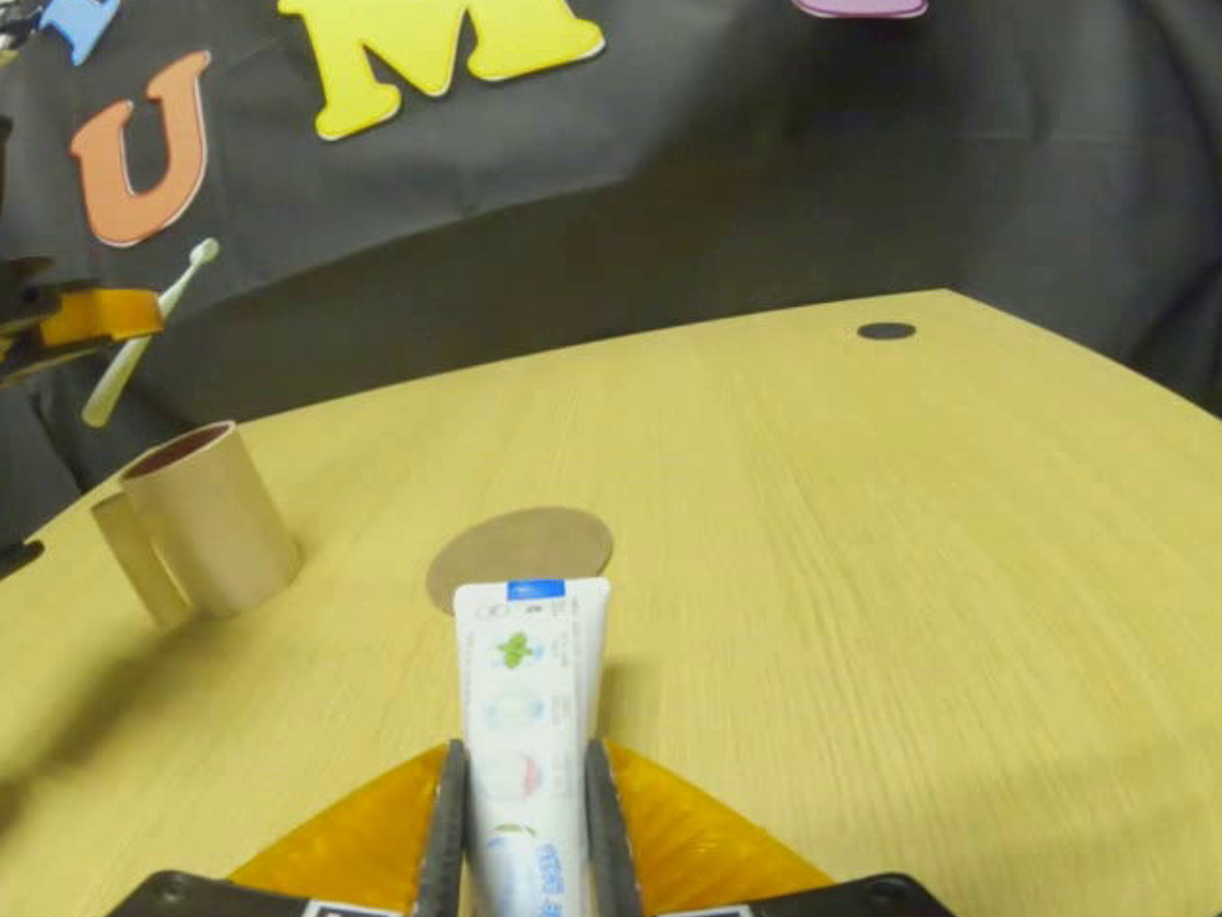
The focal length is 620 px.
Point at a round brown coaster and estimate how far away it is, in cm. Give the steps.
Position in the image: (547, 541)
Edges: (428, 575), (609, 530)
Size in the image = √((609 - 428)² + (575 - 530)²) = 187 px
Actual size ≈ 9.3 cm
Distance from the camera = focal length × actual size / size in the image = 620 × 9.3 / 187 = 30.8 cm
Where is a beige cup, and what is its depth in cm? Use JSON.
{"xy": [188, 522], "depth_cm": 28.6}
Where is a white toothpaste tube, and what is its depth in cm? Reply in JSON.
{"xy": [529, 624], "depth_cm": 14.5}
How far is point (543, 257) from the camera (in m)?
0.614
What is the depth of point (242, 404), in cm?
76.9
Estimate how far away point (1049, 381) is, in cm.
30.6
